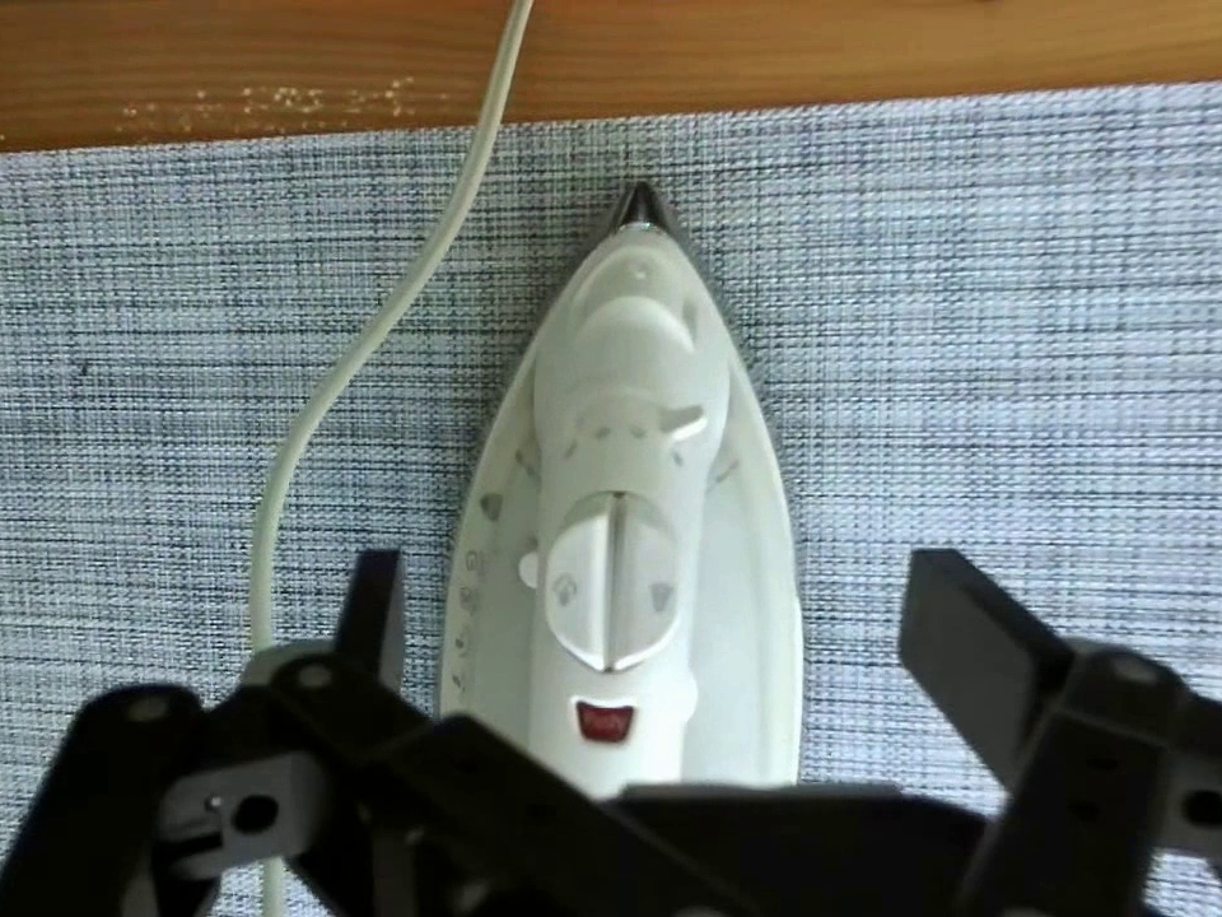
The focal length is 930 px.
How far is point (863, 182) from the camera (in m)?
0.27
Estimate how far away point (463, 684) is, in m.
0.28
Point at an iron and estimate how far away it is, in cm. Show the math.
Pixel: (742, 572)
Edges: (470, 489), (784, 489)
Apparent span = 784 - 470 = 314 px
Actual span ≈ 9.0 cm
Depth = focal length · actual span / apparent span = 930 · 9.0 / 314 = 26.7 cm
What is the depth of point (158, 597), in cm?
34.2
